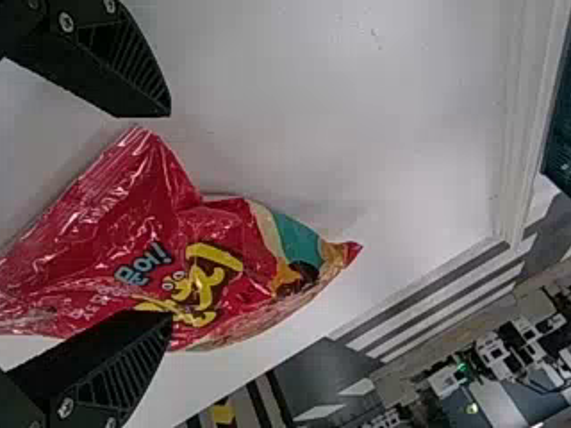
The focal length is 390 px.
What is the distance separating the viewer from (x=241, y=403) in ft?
8.017

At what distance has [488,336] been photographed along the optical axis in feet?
26.258

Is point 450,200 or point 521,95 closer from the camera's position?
point 521,95

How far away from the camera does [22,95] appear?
18.0 cm

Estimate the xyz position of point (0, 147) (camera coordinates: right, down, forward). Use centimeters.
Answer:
(-13.6, -3.2, 19.5)

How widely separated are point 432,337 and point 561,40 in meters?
6.445

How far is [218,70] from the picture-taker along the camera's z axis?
20.5cm

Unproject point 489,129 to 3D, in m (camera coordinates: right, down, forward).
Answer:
(0.193, -0.080, 0.352)

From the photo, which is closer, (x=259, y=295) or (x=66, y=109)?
(x=66, y=109)

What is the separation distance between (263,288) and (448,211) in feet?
0.967

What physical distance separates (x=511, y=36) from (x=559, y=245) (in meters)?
5.448

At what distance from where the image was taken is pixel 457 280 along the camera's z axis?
149.59 inches

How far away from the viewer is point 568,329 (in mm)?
7657

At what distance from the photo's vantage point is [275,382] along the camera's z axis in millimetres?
2690

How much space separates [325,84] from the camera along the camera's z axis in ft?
0.785

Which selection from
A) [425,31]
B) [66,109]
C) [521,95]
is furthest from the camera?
[521,95]

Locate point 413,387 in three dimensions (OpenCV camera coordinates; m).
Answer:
(2.509, 3.420, 7.429)

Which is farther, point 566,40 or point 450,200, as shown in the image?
point 450,200

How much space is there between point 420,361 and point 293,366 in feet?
12.355

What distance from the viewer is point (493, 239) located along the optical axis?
324.4cm

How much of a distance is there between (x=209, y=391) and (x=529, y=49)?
60.3 cm

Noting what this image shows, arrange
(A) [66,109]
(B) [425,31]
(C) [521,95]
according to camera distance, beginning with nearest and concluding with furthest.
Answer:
1. (A) [66,109]
2. (B) [425,31]
3. (C) [521,95]

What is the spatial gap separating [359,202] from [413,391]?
8.244m
